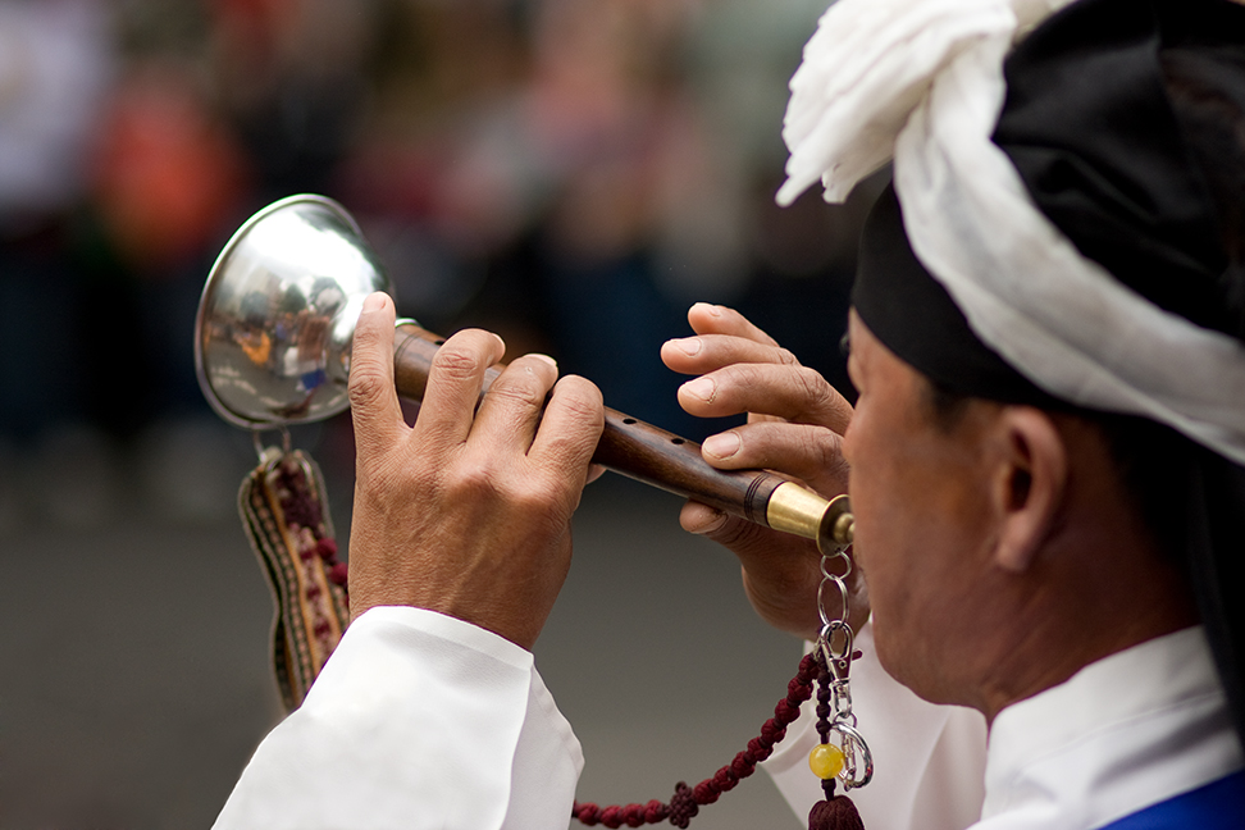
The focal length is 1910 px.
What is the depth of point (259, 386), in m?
0.873
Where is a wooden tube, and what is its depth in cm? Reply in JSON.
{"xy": [632, 447], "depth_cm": 78.5}
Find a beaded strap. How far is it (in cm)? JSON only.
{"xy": [295, 565], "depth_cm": 89.9}
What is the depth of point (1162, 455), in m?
0.633
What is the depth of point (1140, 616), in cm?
65.0
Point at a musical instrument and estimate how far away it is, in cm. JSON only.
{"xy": [313, 333], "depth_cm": 86.8}
